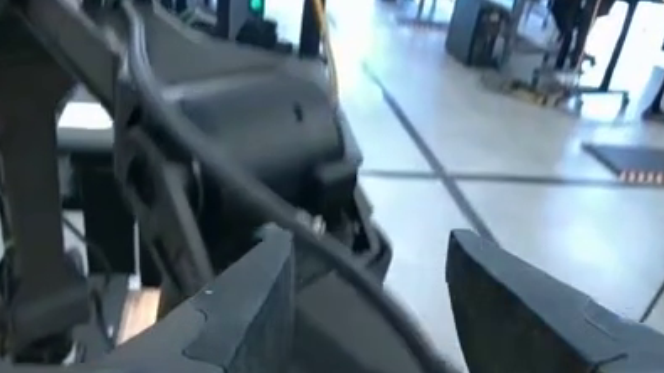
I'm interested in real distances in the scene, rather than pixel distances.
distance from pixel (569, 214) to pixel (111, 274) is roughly 2657 mm
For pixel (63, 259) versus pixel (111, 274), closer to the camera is pixel (63, 259).
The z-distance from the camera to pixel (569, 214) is 2887 mm.
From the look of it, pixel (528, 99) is 4425 mm from the camera.
